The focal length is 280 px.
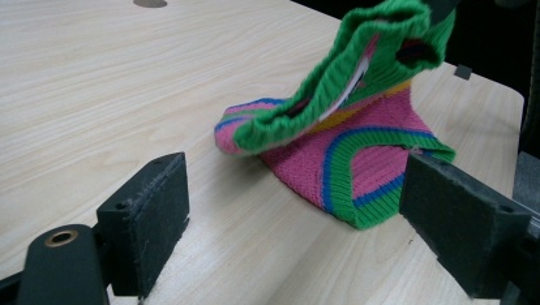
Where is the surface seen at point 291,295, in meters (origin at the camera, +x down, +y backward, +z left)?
(0.078, -0.155, -0.012)

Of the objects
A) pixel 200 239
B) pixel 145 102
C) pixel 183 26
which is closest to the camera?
pixel 200 239

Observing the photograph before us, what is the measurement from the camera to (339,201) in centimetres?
19.8

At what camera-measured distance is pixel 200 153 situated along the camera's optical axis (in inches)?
8.70

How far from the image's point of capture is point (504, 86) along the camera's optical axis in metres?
0.406

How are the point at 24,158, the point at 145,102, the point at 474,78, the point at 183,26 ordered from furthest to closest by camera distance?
1. the point at 474,78
2. the point at 183,26
3. the point at 145,102
4. the point at 24,158

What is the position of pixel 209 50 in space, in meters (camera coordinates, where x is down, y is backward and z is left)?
(-0.126, -0.347, 0.074)

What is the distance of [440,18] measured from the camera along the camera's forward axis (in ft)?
0.466

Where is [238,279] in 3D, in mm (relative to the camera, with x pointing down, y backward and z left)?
(71, -157, 18)

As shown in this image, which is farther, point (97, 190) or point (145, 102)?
point (145, 102)

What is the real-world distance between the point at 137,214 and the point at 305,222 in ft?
0.456

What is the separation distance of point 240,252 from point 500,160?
0.270 meters

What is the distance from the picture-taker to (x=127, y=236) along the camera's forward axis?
0.216 feet

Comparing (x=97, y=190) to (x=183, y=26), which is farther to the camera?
(x=183, y=26)

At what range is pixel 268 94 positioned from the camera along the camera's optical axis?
0.296 m

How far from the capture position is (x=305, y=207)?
199 millimetres

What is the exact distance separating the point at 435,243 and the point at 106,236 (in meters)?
0.083

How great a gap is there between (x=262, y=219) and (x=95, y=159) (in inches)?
4.96

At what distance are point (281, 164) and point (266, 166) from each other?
1.3cm

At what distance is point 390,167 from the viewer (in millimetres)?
231

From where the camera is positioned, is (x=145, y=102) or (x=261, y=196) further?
(x=145, y=102)

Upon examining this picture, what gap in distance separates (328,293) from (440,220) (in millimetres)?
108

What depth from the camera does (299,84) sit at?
1.052 ft
